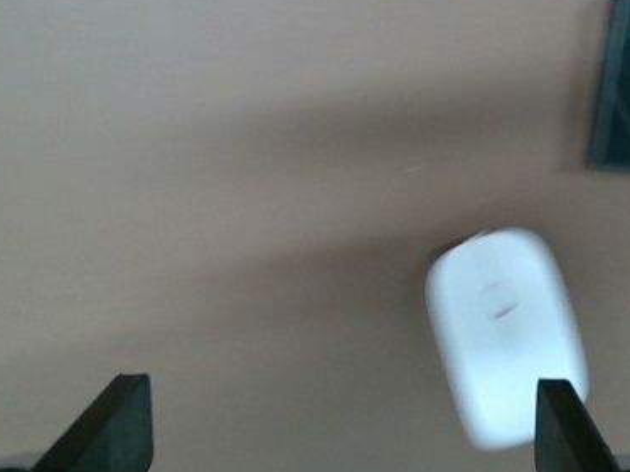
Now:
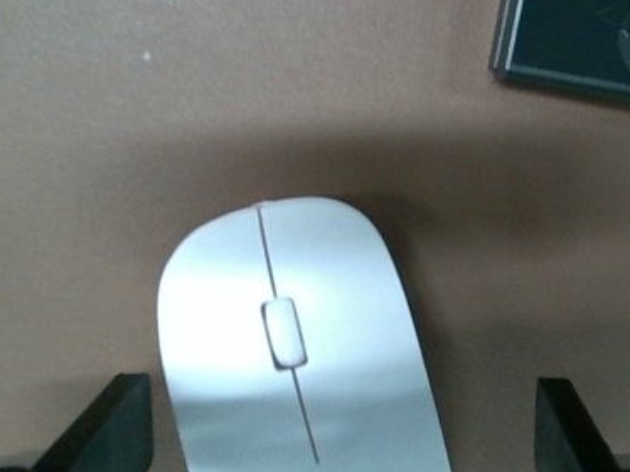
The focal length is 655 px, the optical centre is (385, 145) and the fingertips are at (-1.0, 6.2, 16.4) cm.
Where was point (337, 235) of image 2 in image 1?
[530, 249]
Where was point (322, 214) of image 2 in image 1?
[522, 238]
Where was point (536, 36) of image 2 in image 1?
[615, 149]
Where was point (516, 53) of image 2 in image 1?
[606, 158]
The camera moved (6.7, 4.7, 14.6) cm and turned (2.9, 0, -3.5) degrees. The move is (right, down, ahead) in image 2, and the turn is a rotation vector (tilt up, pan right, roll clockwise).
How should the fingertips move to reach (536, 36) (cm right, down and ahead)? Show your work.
Match in image 1: (615, 149)
Lens distortion: small
Corrected for the turn = (615, 149) rotated by (-2.9, 0, 3.5) degrees = (614, 196)
Disparity in y = 196 - 36 = 160 px
Pixels from centre = 196 - 145 = 51 px
Depth = (focal length × move down - pixels from centre × move ahead) / disparity = (655 × 4.7 - 51 × 14.6) / 160 = (3078.5 - 744.6) / 160 = 2333.9 / 160 = 14.6 cm
Right of the camera = (x - centre x) × depth / focal length = (536 - 385) × 14.6 / 655 = 3.4 cm
Down from the camera = (y - centre y) × depth / focal length = (36 - 145) × 14.6 / 655 = -2.4 cm
From the fingertips = (right, down, depth) - fingertips = (3.4, -2.4, 14.6) - (-1.0, 6.2, 16.4) = (4.4, -8.6, -1.8) cm
Would the fingertips close on that exact spot? no
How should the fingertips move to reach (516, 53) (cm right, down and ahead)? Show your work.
Match in image 1: (606, 158)
Lens distortion: small
Corrected for the turn = (606, 158) rotated by (-2.9, 0, 3.5) degrees = (604, 205)
Disparity in y = 205 - 53 = 152 px
Pixels from centre = 205 - 145 = 60 px
Depth = (focal length × move down - pixels from centre × move ahead) / disparity = (655 × 4.7 - 60 × 14.6) / 152 = (3078.5 - 876) / 152 = 2202.5 / 152 = 14.5 cm
Right of the camera = (x - centre x) × depth / focal length = (516 - 385) × 14.5 / 655 = 2.9 cm
Down from the camera = (y - centre y) × depth / focal length = (53 - 145) × 14.5 / 655 = -2.0 cm
From the fingertips = (right, down, depth) - fingertips = (2.9, -2.0, 14.5) - (-1.0, 6.2, 16.4) = (3.9, -8.2, -1.9) cm
Would the fingertips close on that exact spot? no
